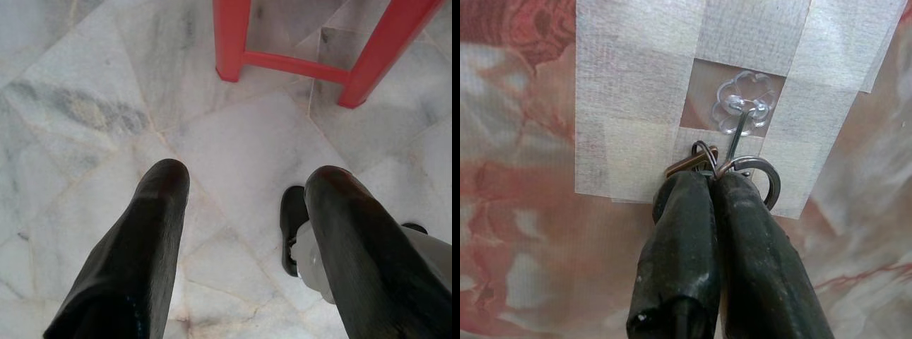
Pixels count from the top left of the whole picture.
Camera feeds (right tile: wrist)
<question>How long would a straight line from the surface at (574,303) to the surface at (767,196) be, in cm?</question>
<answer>11.2</answer>
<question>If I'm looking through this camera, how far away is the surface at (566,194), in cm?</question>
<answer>11.3</answer>
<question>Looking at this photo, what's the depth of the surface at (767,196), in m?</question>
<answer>0.129</answer>
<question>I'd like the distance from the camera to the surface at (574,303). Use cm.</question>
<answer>14.5</answer>
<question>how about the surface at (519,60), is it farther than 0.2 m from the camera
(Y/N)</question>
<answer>N.</answer>
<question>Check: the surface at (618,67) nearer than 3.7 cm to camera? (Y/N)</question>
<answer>N.</answer>
